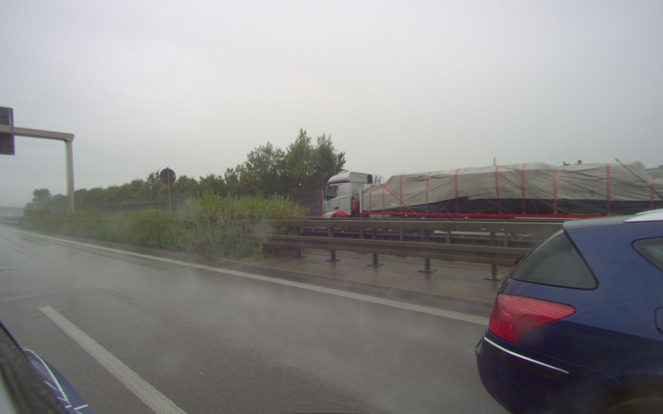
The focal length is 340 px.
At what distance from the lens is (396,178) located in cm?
1963

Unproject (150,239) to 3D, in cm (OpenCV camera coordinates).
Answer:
(-729, 137, 1429)

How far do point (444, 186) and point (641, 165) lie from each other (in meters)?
6.68

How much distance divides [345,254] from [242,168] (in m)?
50.7

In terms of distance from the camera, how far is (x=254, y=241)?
10.5m

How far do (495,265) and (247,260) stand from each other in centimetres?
921

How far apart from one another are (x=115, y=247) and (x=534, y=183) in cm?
1828

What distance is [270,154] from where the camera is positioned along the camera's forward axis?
147 ft

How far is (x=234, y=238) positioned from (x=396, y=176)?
37.2 ft

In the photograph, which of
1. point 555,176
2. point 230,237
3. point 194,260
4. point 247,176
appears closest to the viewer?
point 230,237

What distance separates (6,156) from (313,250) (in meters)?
32.2

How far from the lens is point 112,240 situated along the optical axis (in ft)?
57.2

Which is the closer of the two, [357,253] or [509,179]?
[357,253]

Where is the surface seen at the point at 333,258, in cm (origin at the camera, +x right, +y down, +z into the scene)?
(18, 135, 905)

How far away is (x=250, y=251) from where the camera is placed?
481 inches

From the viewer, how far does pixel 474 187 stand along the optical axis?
1484 cm

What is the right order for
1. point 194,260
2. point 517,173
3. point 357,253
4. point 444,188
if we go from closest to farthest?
point 357,253 → point 194,260 → point 517,173 → point 444,188

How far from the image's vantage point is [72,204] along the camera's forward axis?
30.0 metres

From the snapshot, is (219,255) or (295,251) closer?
(295,251)

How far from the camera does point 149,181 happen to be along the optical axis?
76.8 metres

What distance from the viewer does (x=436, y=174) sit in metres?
16.2

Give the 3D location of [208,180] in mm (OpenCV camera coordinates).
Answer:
(-20872, -4251, 60719)

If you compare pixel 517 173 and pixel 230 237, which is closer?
pixel 230 237
